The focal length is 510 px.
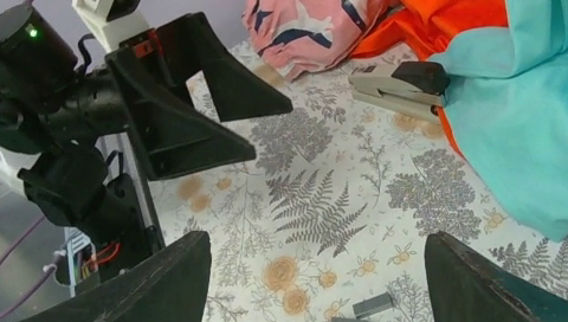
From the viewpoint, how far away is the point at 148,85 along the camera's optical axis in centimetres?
37.3

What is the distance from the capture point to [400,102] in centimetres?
61.6

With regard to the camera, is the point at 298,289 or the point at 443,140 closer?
the point at 298,289

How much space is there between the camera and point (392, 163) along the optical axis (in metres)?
0.57

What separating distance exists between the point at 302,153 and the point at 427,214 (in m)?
0.20

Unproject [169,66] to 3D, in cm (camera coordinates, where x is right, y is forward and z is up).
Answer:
(-9.4, 43.9, 7.8)

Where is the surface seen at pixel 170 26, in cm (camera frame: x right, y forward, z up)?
(-9.4, 44.0, 11.2)

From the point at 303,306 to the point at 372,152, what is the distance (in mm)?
199

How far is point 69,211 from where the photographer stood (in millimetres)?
605

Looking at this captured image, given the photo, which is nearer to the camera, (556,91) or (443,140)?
(556,91)

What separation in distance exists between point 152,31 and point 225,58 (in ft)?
0.22

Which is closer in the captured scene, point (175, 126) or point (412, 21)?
point (175, 126)

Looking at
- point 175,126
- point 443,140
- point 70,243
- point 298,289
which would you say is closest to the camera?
point 175,126

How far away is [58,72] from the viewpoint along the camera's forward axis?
42.6cm

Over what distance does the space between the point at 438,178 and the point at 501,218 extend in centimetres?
8.4

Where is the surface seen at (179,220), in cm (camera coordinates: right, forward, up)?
(-13.3, 66.7, -7.7)

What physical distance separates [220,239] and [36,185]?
0.689ft

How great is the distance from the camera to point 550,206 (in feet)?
1.39

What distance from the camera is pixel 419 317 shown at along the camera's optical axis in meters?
0.45

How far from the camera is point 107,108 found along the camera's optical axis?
1.411ft

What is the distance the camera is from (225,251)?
1.964 ft

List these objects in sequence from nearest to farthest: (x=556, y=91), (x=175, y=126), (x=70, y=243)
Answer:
(x=175, y=126)
(x=556, y=91)
(x=70, y=243)

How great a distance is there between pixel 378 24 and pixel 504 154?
32.8 centimetres
